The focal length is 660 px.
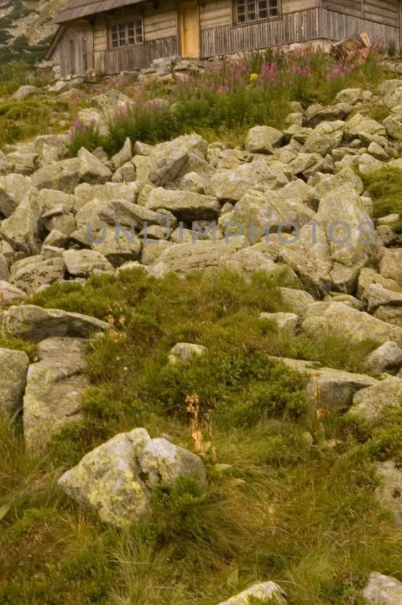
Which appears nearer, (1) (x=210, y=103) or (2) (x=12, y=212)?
(2) (x=12, y=212)

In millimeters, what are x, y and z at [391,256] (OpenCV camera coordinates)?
(2254, -545, 7786)

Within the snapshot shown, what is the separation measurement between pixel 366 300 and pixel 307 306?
2.42ft

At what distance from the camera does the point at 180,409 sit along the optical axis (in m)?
5.35

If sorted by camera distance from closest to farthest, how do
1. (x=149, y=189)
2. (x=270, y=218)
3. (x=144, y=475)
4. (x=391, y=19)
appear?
1. (x=144, y=475)
2. (x=270, y=218)
3. (x=149, y=189)
4. (x=391, y=19)

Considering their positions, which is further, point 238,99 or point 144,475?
point 238,99

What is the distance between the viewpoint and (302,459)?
189 inches

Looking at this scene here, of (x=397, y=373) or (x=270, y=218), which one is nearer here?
(x=397, y=373)

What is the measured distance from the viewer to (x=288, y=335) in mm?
6053

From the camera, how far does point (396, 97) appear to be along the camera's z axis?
12.9m

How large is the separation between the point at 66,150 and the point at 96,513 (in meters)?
10.8

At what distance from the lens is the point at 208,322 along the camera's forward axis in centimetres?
630

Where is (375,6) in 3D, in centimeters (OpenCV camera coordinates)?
(650, -1101, 2355)

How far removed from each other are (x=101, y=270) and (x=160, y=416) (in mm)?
2996

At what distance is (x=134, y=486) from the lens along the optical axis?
4.21 m

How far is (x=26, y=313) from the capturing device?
614cm

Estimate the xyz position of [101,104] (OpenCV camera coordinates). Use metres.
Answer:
(-2.58, -5.09, 16.81)

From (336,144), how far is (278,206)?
132 inches

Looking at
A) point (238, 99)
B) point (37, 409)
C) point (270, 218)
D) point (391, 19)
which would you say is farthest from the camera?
point (391, 19)

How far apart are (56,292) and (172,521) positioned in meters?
3.41

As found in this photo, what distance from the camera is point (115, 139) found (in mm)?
13365

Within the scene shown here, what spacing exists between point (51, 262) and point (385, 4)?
21181 mm

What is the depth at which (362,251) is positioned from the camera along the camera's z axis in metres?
7.80
